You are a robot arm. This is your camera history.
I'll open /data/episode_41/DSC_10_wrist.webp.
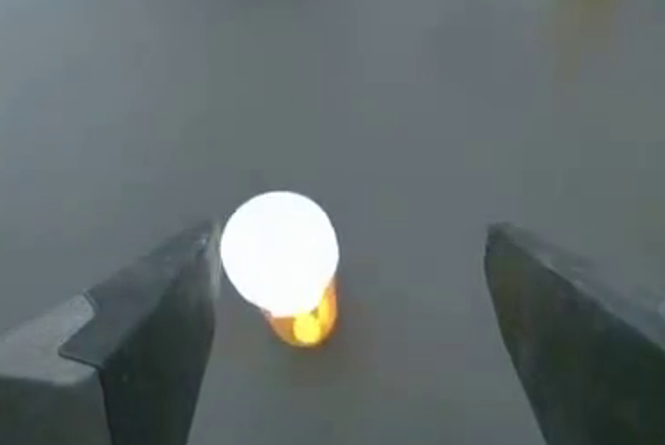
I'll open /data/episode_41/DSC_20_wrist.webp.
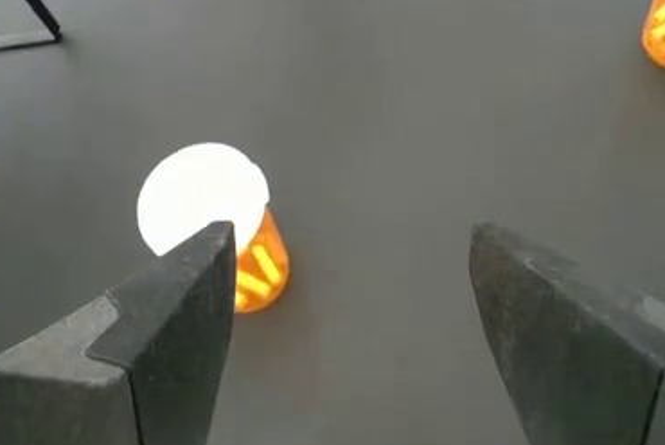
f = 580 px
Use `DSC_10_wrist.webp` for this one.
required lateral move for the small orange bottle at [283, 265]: left
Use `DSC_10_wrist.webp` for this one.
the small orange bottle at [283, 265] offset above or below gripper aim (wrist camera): down 13 mm
